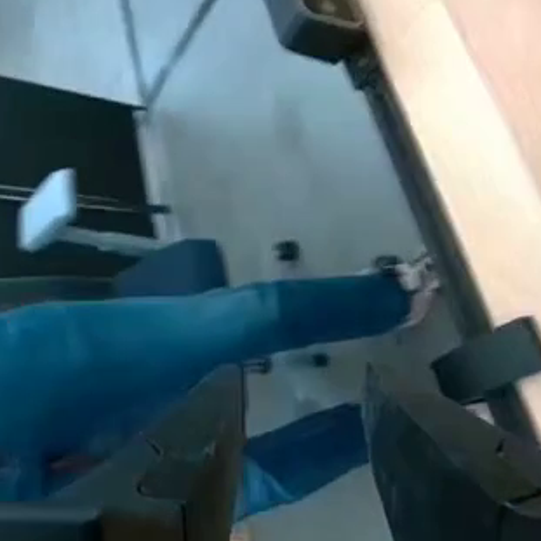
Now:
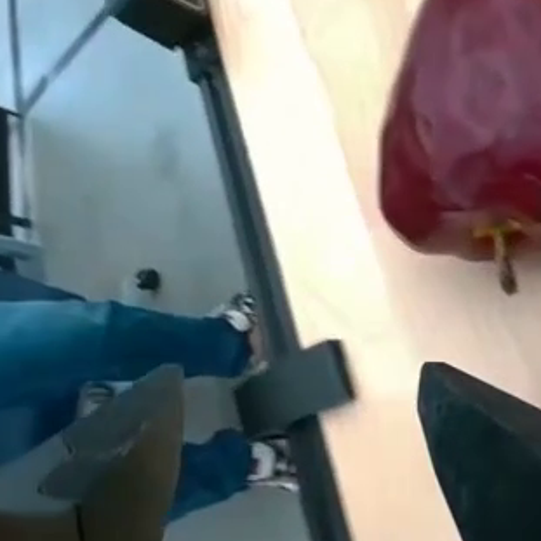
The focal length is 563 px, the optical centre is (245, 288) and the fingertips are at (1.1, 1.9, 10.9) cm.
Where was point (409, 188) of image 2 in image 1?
out of view
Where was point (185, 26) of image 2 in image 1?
[346, 42]
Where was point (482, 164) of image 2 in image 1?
out of view
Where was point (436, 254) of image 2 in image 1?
out of view
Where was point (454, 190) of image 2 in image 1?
out of view
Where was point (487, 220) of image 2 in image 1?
out of view
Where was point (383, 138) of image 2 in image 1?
out of view
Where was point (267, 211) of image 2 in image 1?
[448, 207]
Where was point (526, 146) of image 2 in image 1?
out of view
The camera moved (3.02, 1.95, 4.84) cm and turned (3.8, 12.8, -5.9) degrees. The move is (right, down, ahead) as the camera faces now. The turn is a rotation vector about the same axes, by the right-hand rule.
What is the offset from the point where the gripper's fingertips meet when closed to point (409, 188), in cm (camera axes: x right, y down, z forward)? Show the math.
Match in image 1: out of view, so can't triangulate
Estimated depth ≈ 14.6 cm
Right of the camera = (x - centre x) × depth / focal length = (409 - 245) × 14.6 / 563 = 4.3 cm
Down from the camera = (y - centre y) × depth / focal length = (188 - 288) × 14.6 / 563 = -2.6 cm
From the fingertips = (right, down, depth) - fingertips = (4.3, -2.6, 14.6) - (1.1, 1.9, 10.9) = (3.2, -4.5, 3.7) cm
Between the fingers? no
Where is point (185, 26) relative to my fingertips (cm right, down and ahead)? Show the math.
Match in image 1: (346, 42)
Lens distortion: small
With the camera's turn undone = (346, 42) rotated by (-3.8, -12.8, 5.9) degrees = (240, 94)
Disparity in y = 94 - 26 = 68 px
Pixels from centre = 94 - 288 = -194 px
Depth = (focal length × move down - pixels from centre × move ahead) / disparity = (563 × 1.95 - (-194) × 4.84) / 68 = (1097.85 - (-938.96)) / 68 = 2036.81 / 68 = 30.0 cm
Right of the camera = (x - centre x) × depth / focal length = (185 - 245) × 30.0 / 563 = -3.2 cm
Down from the camera = (y - centre y) × depth / focal length = (26 - 288) × 30.0 / 563 = -14.0 cm
From the fingertips = (right, down, depth) - fingertips = (-3.2, -14.0, 30.0) - (1.1, 1.9, 10.9) = (-4.3, -15.9, 19.1) cm
Between the fingers? no
